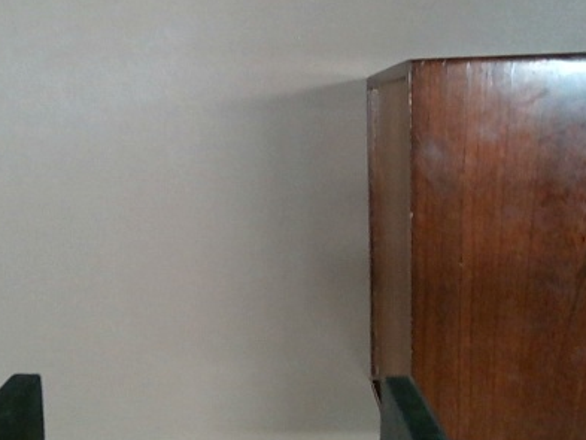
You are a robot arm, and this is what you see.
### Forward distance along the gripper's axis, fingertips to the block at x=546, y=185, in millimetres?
259 millimetres

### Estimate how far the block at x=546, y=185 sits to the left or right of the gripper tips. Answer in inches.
8.9 inches right

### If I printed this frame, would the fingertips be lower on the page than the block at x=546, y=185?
yes

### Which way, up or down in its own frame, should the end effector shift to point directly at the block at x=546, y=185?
up

